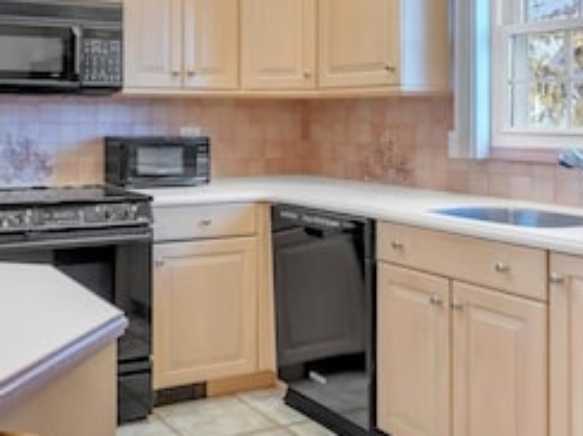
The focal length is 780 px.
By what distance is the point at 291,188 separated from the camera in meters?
3.61

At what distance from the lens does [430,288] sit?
2.75 meters

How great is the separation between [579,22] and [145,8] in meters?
1.70

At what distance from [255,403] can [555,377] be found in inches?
55.5

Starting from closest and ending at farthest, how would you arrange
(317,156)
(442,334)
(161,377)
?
(442,334) < (161,377) < (317,156)

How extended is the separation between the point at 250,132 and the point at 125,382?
153cm

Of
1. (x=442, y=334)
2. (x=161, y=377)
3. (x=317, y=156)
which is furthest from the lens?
(x=317, y=156)

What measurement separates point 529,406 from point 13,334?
66.6 inches

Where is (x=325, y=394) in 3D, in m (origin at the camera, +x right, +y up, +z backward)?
(0.11, -0.67, -3.21)

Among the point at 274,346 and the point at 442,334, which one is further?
the point at 274,346

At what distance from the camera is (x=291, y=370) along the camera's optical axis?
133 inches

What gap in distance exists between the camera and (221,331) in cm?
339

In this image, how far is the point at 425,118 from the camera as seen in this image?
11.8 feet

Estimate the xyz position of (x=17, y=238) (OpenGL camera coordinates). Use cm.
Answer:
(-103, -8, -284)

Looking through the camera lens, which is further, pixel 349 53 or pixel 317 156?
pixel 317 156

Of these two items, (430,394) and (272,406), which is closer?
(430,394)

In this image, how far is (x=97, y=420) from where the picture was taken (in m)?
1.36

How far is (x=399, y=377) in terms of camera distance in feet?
9.53

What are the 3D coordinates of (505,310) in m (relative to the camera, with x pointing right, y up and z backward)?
(0.60, -0.26, -2.49)

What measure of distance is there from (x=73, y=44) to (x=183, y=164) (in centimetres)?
77

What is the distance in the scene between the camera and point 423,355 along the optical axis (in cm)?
280

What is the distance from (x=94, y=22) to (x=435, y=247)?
165cm

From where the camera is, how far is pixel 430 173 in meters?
3.59
